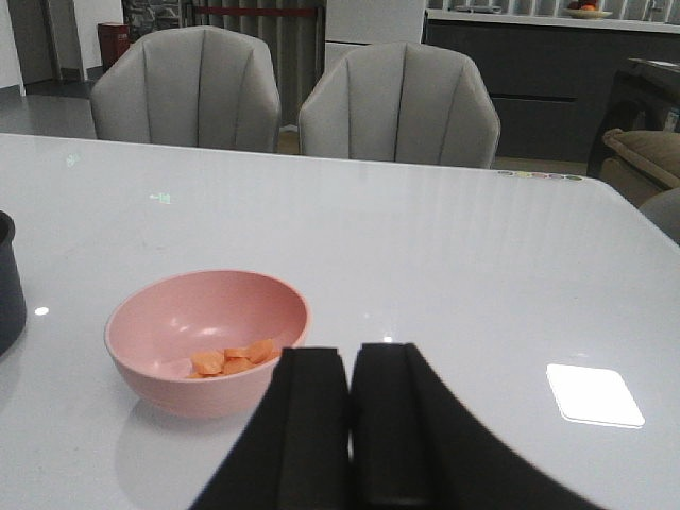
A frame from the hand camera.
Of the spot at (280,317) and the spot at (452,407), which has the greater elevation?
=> spot at (452,407)
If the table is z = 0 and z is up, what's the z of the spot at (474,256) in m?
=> 0.000
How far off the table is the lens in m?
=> 0.265
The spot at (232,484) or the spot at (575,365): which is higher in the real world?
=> spot at (232,484)
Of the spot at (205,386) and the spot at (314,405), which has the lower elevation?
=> spot at (205,386)
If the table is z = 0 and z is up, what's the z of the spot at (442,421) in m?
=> 0.200
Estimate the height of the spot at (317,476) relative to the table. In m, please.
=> 0.198
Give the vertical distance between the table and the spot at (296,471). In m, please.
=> 0.198
